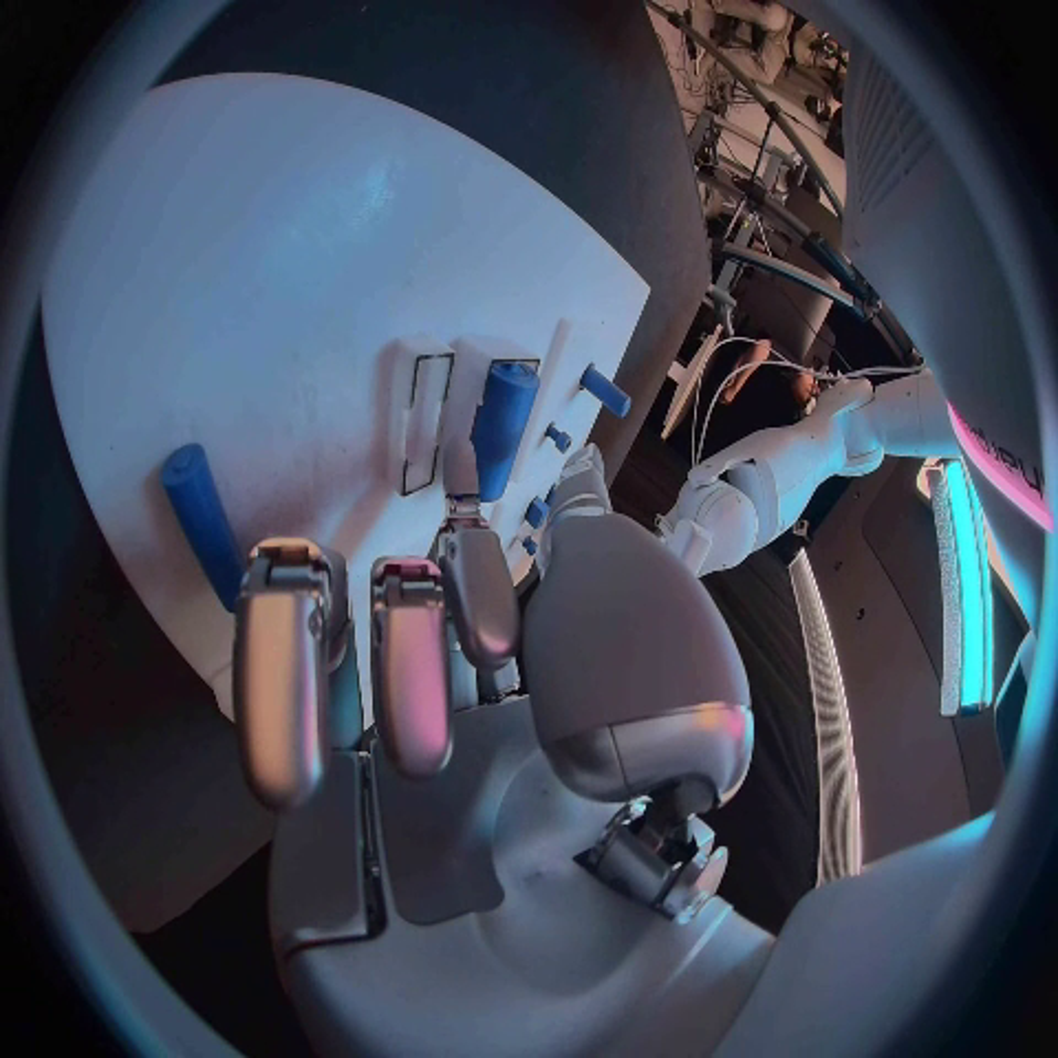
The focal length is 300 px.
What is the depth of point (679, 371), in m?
1.348
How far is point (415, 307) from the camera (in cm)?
9.6
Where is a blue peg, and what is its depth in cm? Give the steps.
Location: (505, 426)
Opposite edges: (474, 420), (520, 434)
Size in pixels = √((520 - 474)² + (434 - 420)²) = 48 px
Actual size ≈ 2.3 cm
Distance = focal length · actual size / size in pixels = 300 · 2.3 / 48 = 14.4 cm
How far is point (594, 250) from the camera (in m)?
0.157
